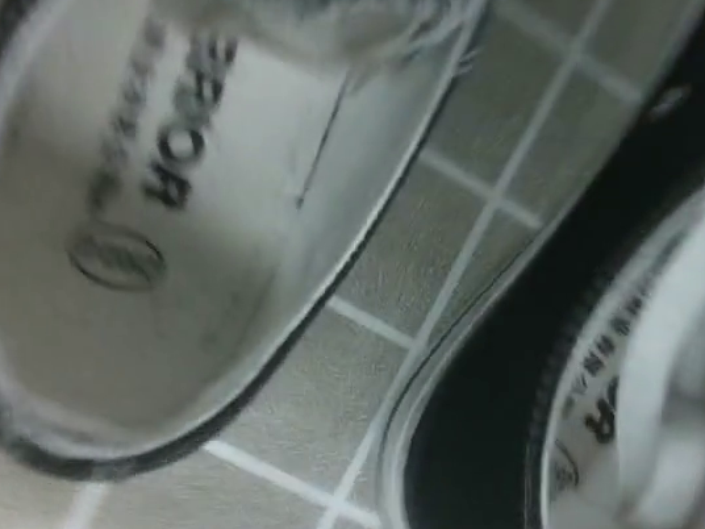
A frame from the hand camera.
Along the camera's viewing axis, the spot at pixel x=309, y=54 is 210 millimeters out.
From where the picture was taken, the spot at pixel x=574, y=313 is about 209 millimeters away.
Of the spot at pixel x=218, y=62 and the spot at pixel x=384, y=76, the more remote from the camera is the spot at pixel x=218, y=62.
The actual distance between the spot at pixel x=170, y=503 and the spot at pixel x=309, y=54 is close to 106 millimeters.
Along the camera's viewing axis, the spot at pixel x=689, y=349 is 234 millimeters out.
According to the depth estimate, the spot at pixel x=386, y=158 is 207 millimeters from the camera.
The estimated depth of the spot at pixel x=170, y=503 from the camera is 260 millimeters.
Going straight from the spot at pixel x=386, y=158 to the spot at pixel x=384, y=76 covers 14 millimeters.
